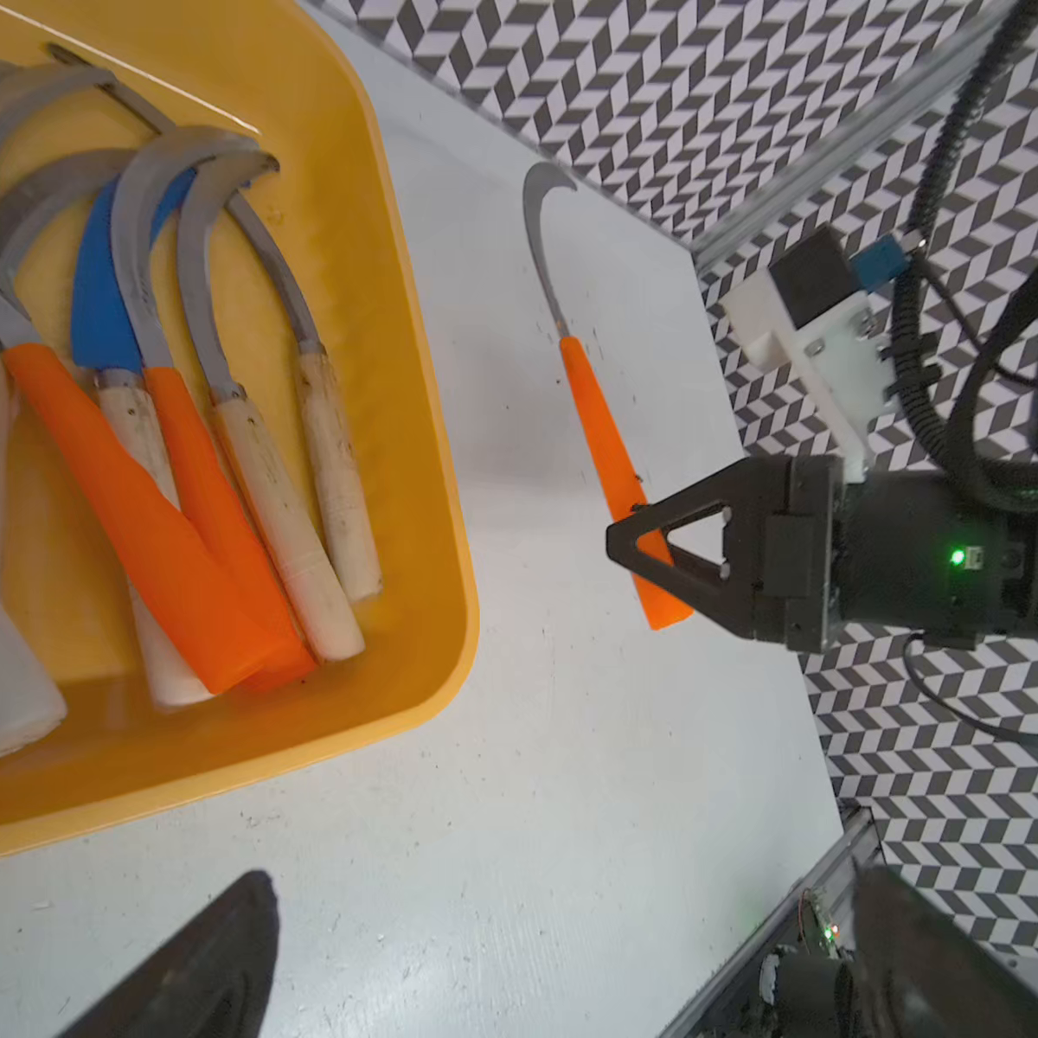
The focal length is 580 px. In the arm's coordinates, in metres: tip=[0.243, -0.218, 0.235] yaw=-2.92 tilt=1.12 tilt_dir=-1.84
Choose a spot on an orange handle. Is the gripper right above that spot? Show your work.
Orange handle: at (184, 586)
Going straight down, the gripper lands at: (157, 854)
Gap right in the image ≈ -0.023 m (as if seen from straight overhead; perspective puts the point's pixel right of the landing spot)
Gap up in the image ≈ 0.087 m
Image right, in the arm's axes = (cos(yaw), sin(yaw)) = (cos(-2.92), sin(-2.92)) = (-0.976, -0.220)
Image up, in the arm's axes = (-sin(yaw), cos(yaw)) = (0.220, -0.976)
Move = gap right × image right + gap up × image up = -0.023 × (-0.976, -0.220) + 0.087 × (0.220, -0.976) = (0.042, -0.080) m
New position = tip + move = (0.243, -0.218) + (0.042, -0.080) = (0.285, -0.298) m
Length of the move = √(0.042² + (-0.080)²) = 0.090 m
Lined up (within 0.02 m)? 0.090 ≥ 0.02, so no
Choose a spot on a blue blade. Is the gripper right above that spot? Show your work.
Blue blade: at (103, 336)
Going straight down, the gripper lands at: (157, 854)
Gap right in the image ≈ -0.073 m
Gap up in the image ≈ 0.192 m
Image right, in the arm's axes = (cos(yaw), sin(yaw)) = (cos(-2.92), sin(-2.92)) = (-0.976, -0.220)
Image up, in the arm's axes = (-sin(yaw), cos(yaw)) = (0.220, -0.976)
Move = gap right × image right + gap up × image up = -0.073 × (-0.976, -0.220) + 0.192 × (0.220, -0.976) = (0.113, -0.171) m
New position = tip + move = (0.243, -0.218) + (0.113, -0.171) = (0.356, -0.389) m
Length of the move = √(0.113² + (-0.171)²) = 0.205 m
Lined up (within 0.02 m)? 0.205 ≥ 0.02, so no
